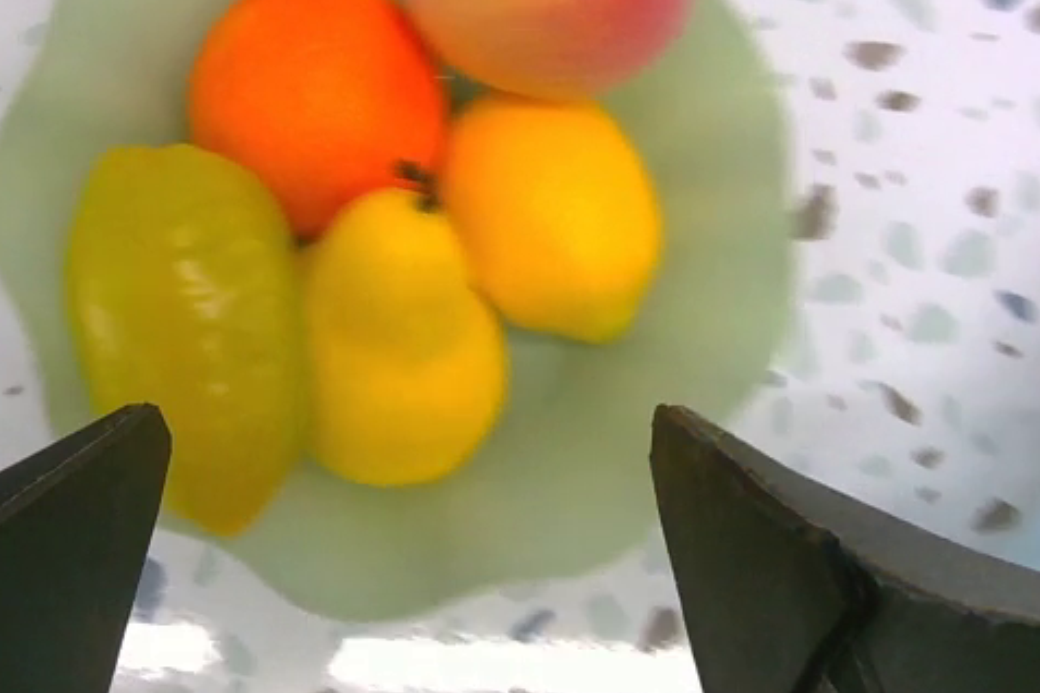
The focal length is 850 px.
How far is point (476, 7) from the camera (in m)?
0.209
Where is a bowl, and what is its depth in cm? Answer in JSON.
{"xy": [552, 502], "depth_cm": 24.9}
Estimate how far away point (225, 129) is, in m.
0.222
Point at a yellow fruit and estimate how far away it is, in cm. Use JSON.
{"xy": [406, 341], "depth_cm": 21.6}
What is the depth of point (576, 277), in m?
0.238
